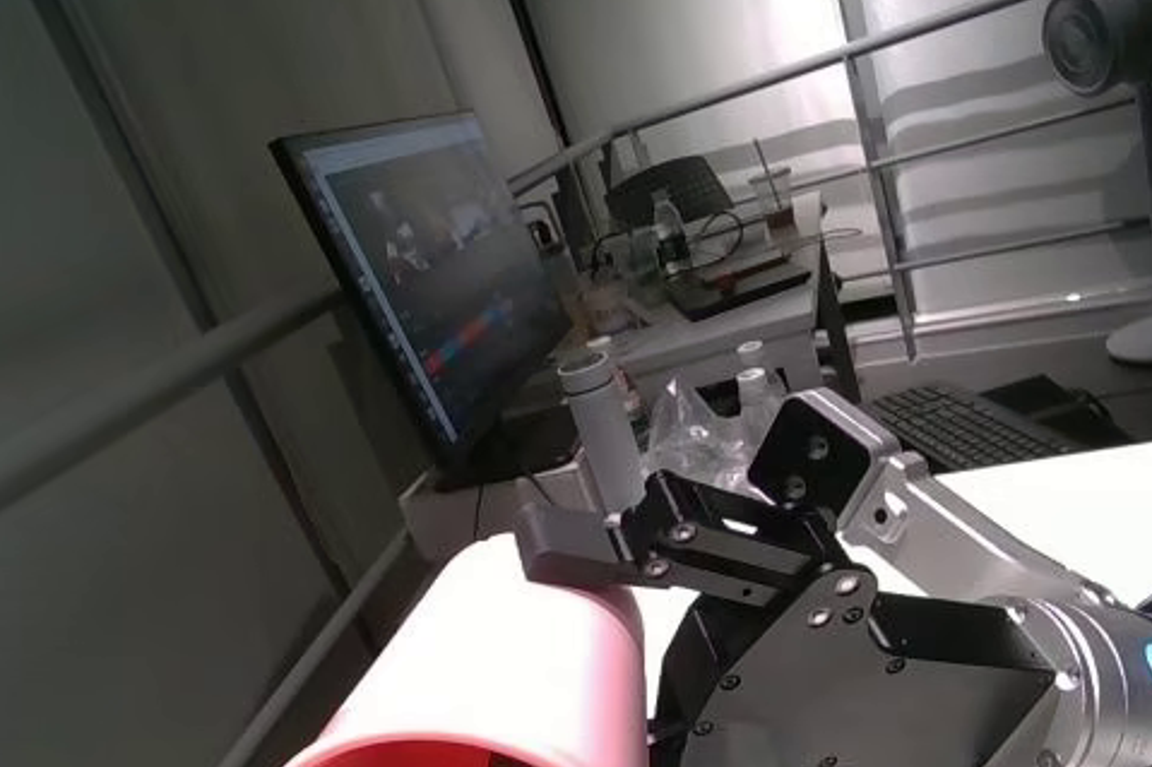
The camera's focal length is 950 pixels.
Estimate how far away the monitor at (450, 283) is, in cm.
115.0
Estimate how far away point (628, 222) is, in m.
3.100
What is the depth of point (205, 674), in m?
1.160
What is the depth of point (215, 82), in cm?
146.6
